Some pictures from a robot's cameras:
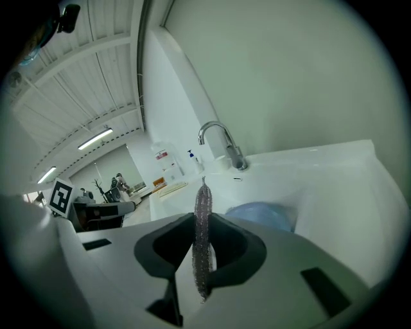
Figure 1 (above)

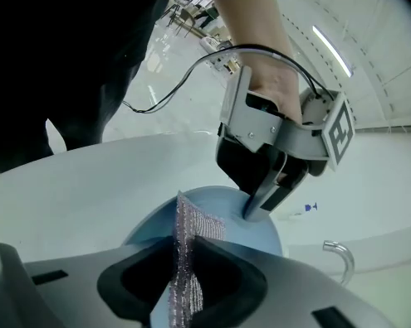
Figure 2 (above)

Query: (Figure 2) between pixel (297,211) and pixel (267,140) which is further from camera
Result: pixel (297,211)
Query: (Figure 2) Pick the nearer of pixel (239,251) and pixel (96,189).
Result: pixel (239,251)
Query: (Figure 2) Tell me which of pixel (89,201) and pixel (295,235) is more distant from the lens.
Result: pixel (295,235)
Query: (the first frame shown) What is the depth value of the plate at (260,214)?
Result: ~303 mm
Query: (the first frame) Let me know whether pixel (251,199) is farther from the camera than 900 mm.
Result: no
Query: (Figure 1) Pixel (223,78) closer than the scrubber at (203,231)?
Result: no
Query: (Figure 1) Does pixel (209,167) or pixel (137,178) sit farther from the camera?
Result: pixel (137,178)
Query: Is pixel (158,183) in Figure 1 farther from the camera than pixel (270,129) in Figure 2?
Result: yes
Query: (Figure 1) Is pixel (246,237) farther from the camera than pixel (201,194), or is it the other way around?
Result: pixel (201,194)
